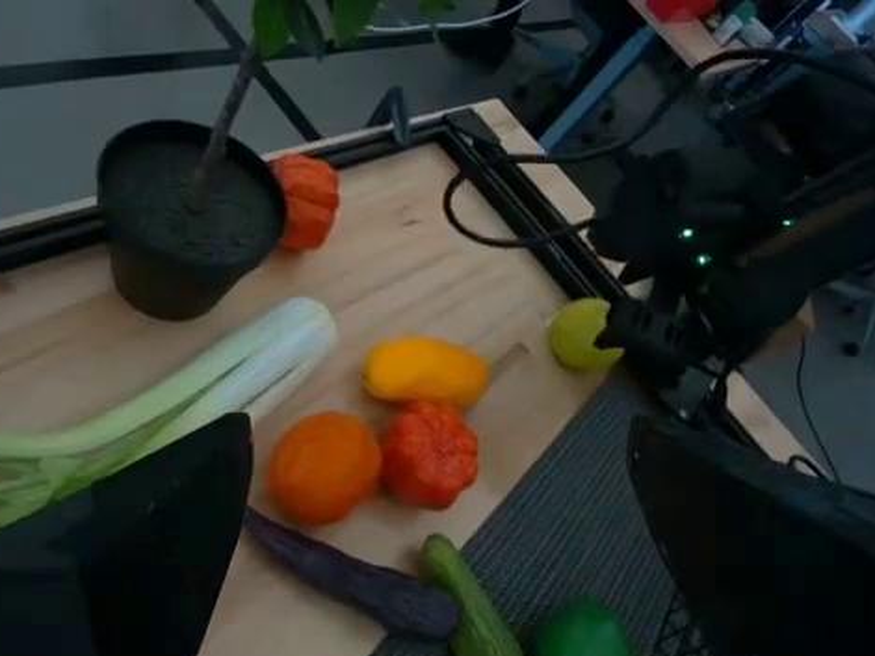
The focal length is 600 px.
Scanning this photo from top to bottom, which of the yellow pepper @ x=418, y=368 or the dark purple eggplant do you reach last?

The dark purple eggplant.

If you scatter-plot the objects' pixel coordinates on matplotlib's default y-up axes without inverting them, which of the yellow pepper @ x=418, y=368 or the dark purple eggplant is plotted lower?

The yellow pepper.

